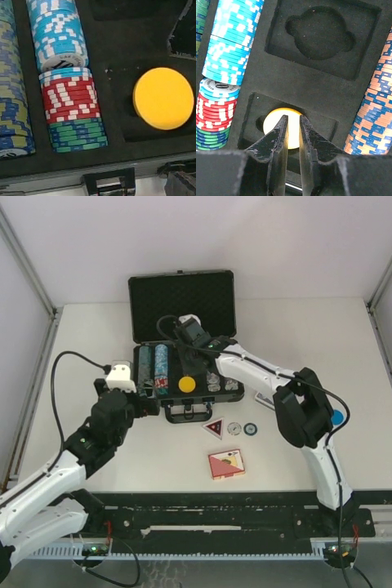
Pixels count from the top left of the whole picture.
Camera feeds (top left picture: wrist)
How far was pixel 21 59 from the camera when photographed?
30.4cm

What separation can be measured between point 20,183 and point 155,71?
13.9cm

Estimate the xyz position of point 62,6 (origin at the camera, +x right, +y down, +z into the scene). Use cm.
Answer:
(-2.8, -7.1, 31.5)

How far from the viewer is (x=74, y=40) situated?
30.2cm

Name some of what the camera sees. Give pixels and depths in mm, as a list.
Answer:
- yellow round button (163,98): 319 mm

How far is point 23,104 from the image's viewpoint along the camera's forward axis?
277 mm

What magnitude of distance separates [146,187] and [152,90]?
0.255 ft

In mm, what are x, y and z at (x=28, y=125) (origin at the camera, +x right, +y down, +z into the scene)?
(-49, 19, 271)

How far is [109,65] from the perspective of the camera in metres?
0.319

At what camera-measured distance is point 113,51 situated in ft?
1.063

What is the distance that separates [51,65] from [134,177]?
101mm

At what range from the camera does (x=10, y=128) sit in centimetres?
26.1

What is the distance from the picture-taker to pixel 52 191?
29.8 cm

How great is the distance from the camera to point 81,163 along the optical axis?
0.271 meters

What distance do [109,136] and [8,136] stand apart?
0.238 feet
